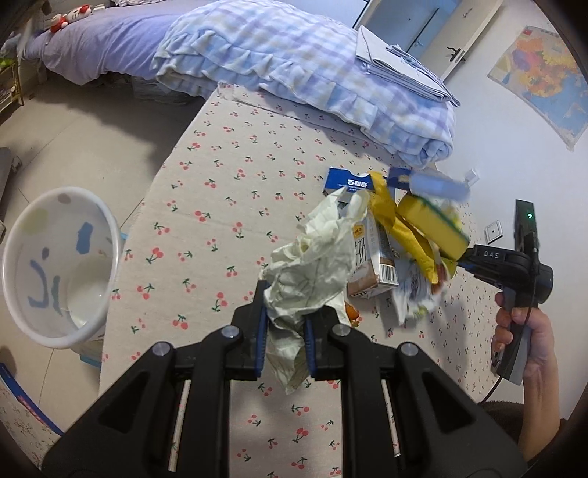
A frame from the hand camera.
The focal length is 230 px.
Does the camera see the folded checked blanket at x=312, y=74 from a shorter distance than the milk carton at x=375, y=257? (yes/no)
No
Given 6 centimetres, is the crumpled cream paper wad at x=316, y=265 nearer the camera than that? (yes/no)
No
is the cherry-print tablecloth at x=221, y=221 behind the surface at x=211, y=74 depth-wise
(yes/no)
No
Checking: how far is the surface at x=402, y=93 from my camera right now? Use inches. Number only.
13.3
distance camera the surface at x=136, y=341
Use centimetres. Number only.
14.4
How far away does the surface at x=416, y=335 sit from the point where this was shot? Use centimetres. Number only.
24.9
